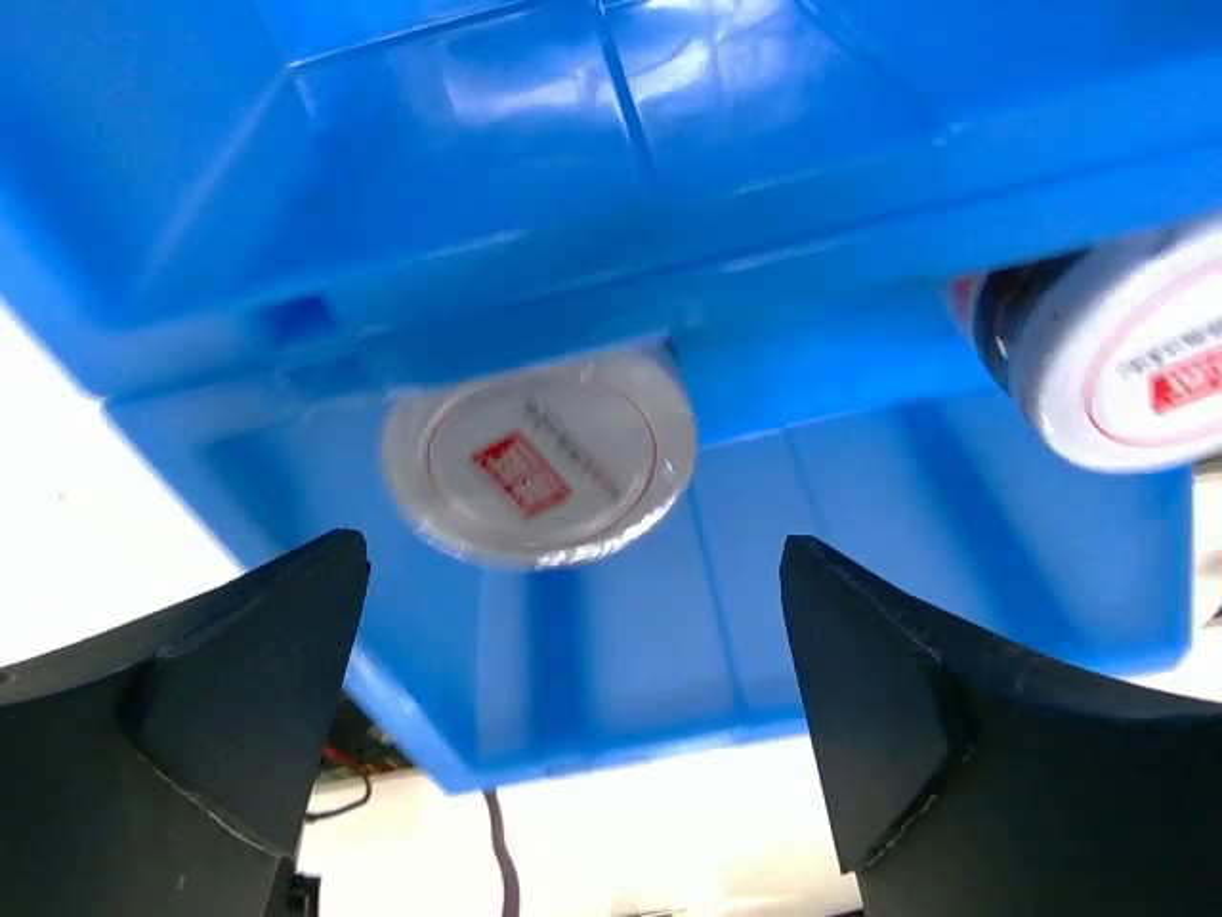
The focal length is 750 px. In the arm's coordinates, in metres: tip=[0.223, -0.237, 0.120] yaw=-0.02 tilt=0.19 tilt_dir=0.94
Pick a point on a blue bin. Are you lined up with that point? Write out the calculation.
Blue bin: pixel (430, 228)
Going straight down, the gripper lands at: (568, 535)
Error right in the picture ≈ -0.018 m
Error up in the picture ≈ 0.067 m
Picture right, in the arm's axes = (cos(yaw), sin(yaw)) = (cos(-0.02), sin(-0.02)) = (1.000, -0.020)
Picture up, in the arm's axes = (-sin(yaw), cos(yaw)) = (0.020, 1.000)
Move = error right × picture right + error up × picture up = -0.018 × (1.000, -0.020) + 0.067 × (0.020, 1.000) = (-0.017, 0.067) m
Target = tip + move = (0.223, -0.237) + (-0.017, 0.067) = (0.206, -0.170) m
Length of the move = √((-0.017)² + 0.067²) = 0.069 m
Lined up (within 0.02 m)? 0.069 ≥ 0.02, so no
